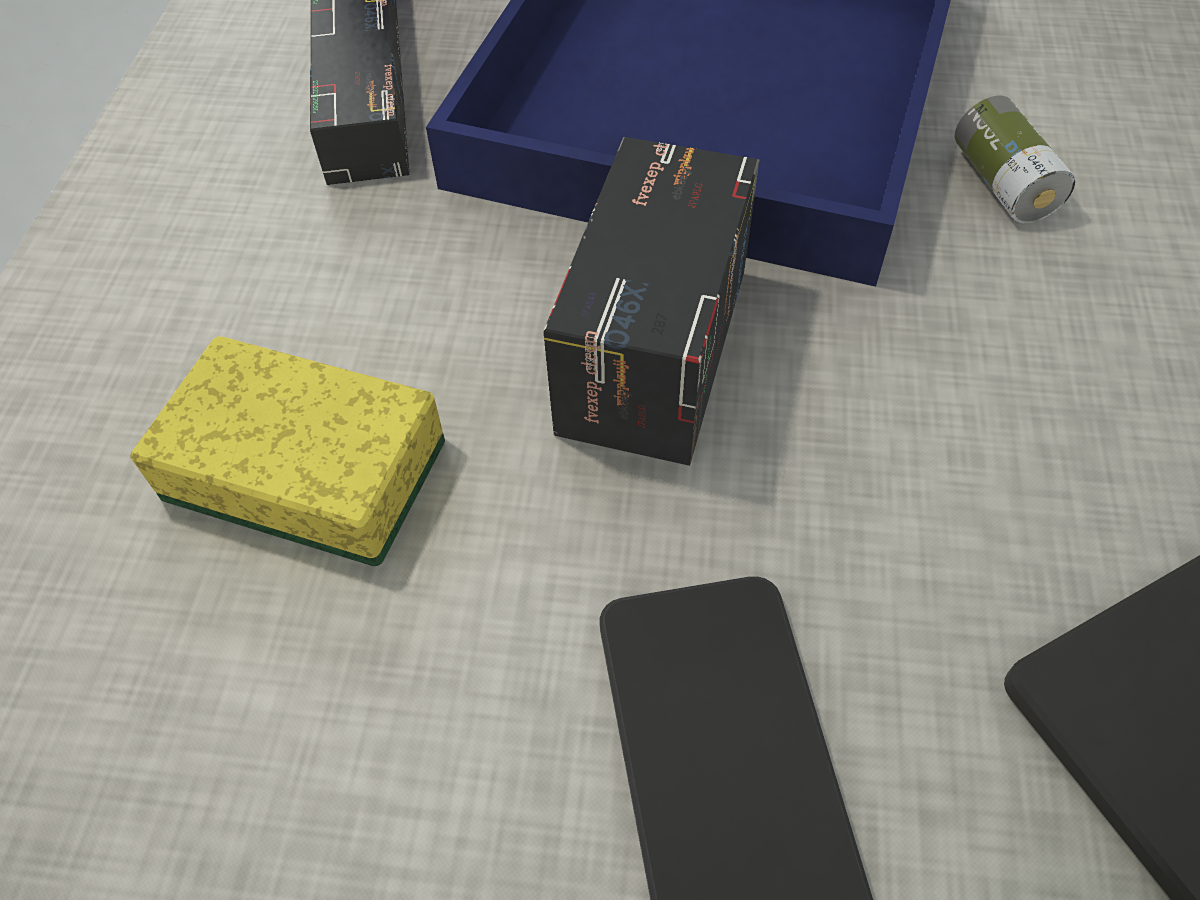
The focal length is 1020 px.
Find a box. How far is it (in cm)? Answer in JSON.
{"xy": [650, 299], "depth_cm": 39.7}
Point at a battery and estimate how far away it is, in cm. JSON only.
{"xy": [1014, 159], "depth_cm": 50.0}
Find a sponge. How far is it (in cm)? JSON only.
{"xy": [293, 449], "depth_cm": 40.5}
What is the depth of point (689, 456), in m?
0.431
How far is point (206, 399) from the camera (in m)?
0.420
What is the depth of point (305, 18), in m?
0.631
